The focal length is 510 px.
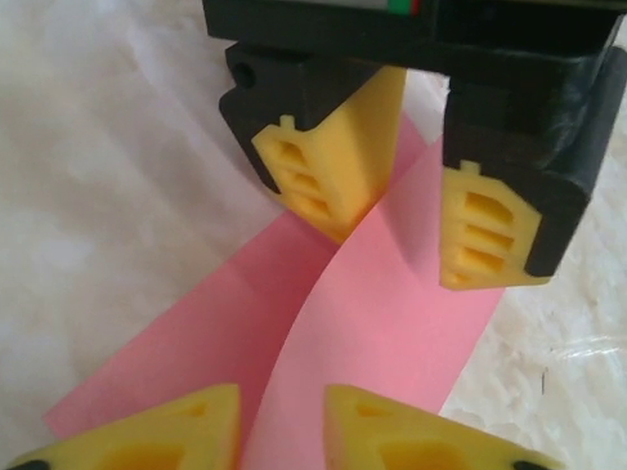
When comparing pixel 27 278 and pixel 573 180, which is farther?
pixel 27 278

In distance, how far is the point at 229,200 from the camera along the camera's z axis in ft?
0.55

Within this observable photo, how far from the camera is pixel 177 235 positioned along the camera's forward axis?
154 millimetres

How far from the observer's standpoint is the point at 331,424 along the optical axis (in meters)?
0.08

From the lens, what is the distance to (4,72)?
133 millimetres

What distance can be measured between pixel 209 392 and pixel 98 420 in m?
0.06

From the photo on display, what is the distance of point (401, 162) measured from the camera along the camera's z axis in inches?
8.97

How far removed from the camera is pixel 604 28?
2.98 inches

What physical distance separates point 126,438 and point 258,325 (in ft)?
0.31

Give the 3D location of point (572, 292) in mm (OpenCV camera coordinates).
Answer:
(145, 32, 294)

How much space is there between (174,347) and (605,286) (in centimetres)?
28.1

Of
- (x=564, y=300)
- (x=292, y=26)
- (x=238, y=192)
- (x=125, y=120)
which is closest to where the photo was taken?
(x=292, y=26)

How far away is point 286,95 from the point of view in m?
0.11

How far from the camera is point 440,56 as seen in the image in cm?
8.6

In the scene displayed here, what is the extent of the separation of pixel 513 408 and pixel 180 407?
0.20m

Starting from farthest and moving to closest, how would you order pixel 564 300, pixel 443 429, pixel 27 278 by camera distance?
pixel 564 300 > pixel 27 278 > pixel 443 429

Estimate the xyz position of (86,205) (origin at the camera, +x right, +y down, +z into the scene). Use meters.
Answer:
(-0.064, -0.008, 0.139)

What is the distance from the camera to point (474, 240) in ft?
0.42

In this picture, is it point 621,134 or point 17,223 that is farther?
point 621,134

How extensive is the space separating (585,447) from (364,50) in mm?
255

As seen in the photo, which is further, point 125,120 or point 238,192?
point 238,192

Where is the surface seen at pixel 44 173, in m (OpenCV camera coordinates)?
(-0.074, -0.017, 0.134)

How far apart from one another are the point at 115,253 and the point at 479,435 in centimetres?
10.7
